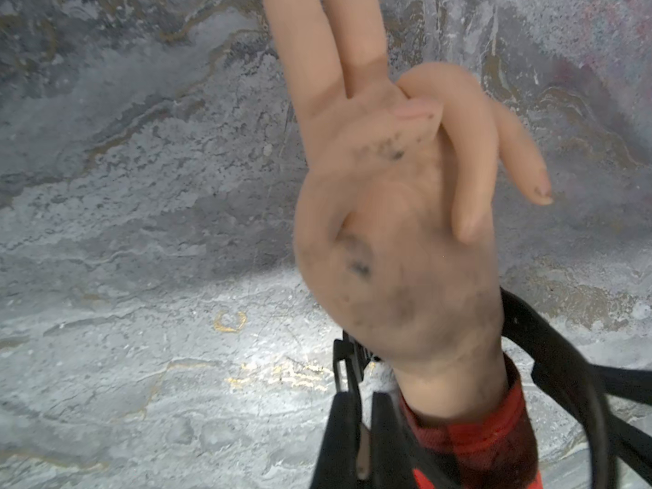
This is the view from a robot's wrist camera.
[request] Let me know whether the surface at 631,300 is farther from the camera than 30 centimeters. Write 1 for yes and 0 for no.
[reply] 0
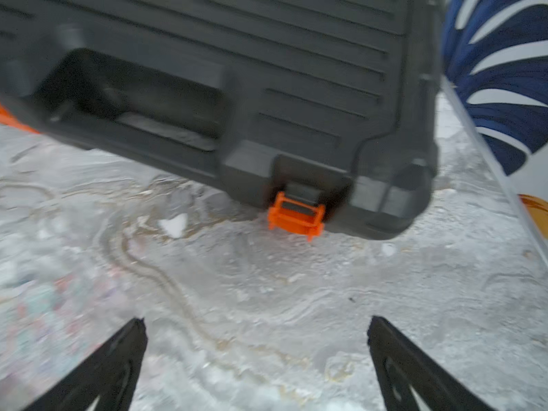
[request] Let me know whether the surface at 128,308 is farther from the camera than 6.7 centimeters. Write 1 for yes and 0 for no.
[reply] 1
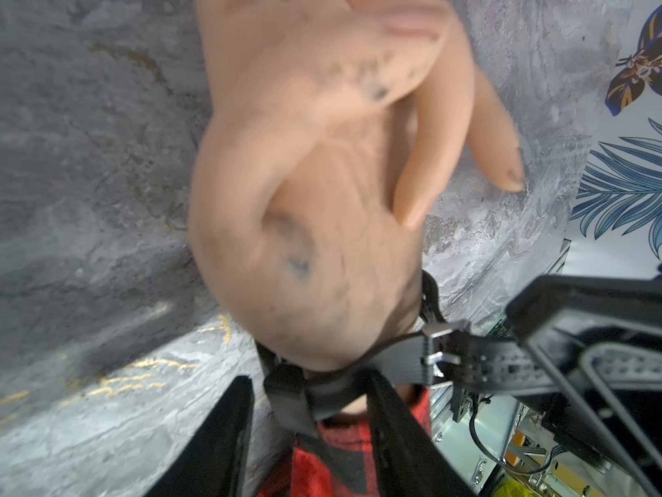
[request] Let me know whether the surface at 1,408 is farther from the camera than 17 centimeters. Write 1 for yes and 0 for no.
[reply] 0
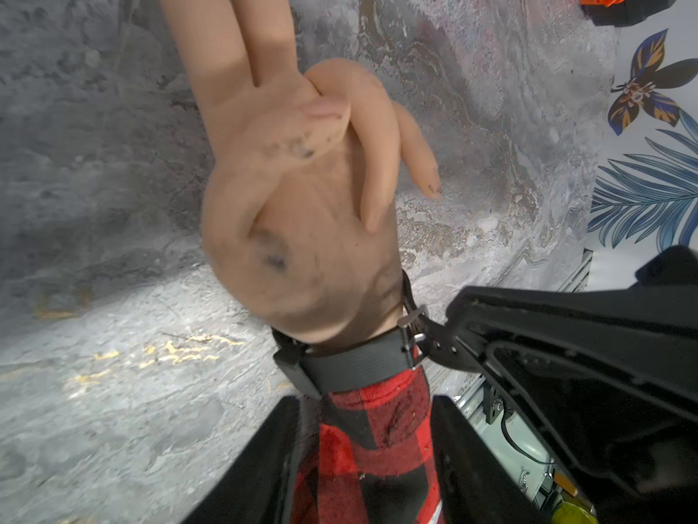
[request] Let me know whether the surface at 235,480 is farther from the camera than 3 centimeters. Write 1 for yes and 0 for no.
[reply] 1
